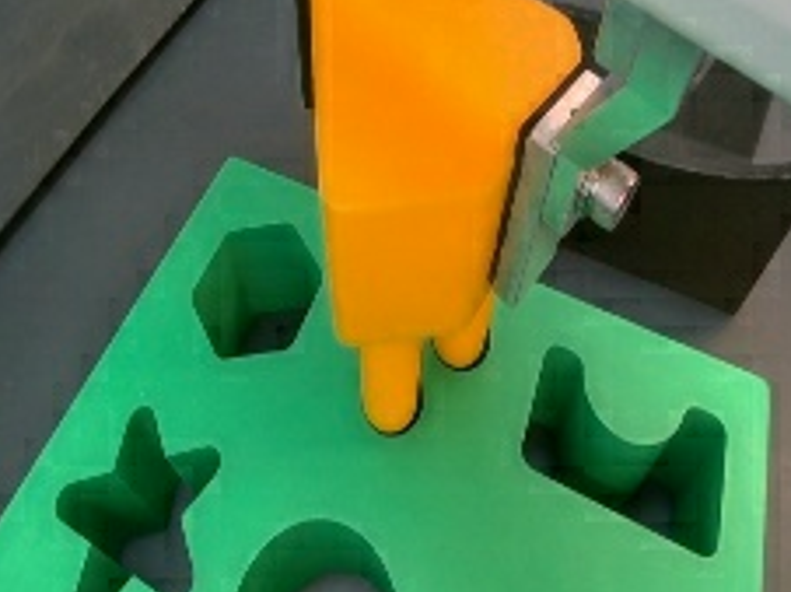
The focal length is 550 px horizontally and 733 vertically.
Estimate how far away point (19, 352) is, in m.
0.276
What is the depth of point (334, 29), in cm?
12.4
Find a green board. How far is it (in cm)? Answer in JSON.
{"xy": [572, 523], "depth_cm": 17.3}
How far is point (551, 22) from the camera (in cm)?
12.7
